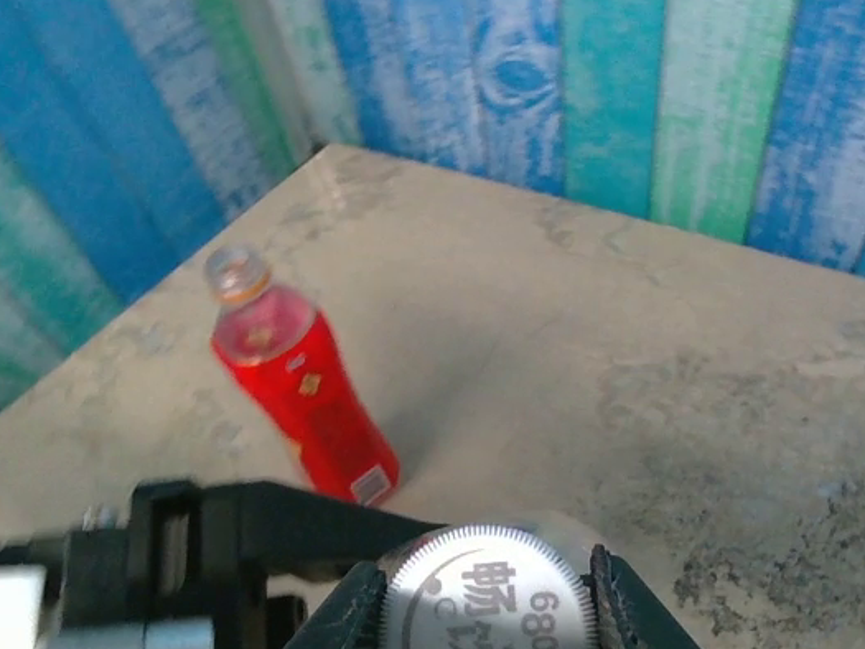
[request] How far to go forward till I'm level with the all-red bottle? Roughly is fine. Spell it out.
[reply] Nine inches
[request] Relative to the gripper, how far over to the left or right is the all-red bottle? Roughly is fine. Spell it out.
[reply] Four inches to the left
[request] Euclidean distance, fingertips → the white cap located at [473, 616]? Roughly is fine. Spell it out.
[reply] One inch
